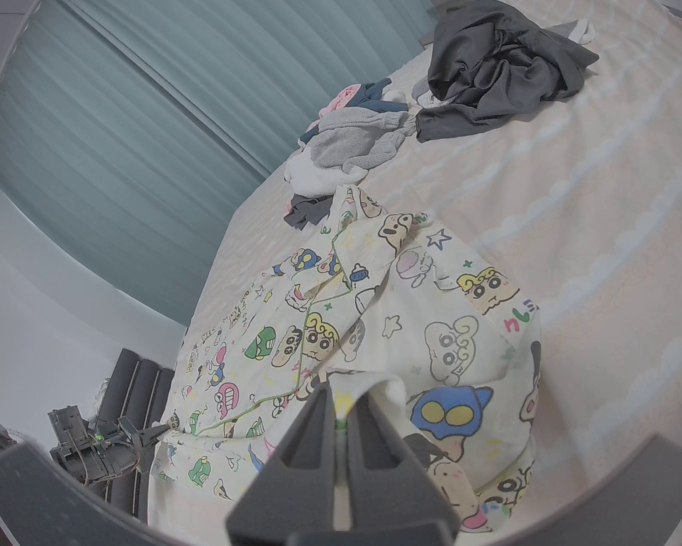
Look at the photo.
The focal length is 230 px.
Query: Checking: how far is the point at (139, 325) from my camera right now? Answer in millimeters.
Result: About 1483 mm.
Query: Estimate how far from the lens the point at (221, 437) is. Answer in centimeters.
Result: It's 22.7 cm away.
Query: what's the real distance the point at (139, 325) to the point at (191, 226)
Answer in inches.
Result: Around 40.3 in.
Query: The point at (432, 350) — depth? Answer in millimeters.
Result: It's 149 mm away.
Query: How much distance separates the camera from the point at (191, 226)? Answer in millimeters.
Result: 1395 mm from the camera.
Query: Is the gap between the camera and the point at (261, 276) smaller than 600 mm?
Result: yes
